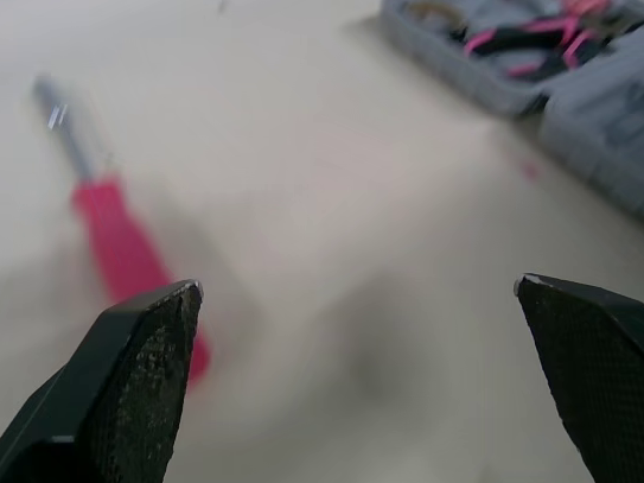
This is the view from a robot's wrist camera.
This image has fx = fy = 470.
Relative to the camera, pixel <274, 360> sits at a depth of 0.14m.
Pixel <58, 208> appears at a camera distance of 0.16m.
In camera coordinates, pixel <521, 30> has a depth of 0.28m.
The Euclidean distance from pixel <274, 360> to pixel <626, 405> measures 0.09m.
The distance from the camera to pixel <626, 405> is 0.07m.
In camera coordinates, pixel <394, 290> has a depth of 0.16m.
Of pixel <249, 264> and pixel <323, 372>, the one farther from the camera is pixel <249, 264>.
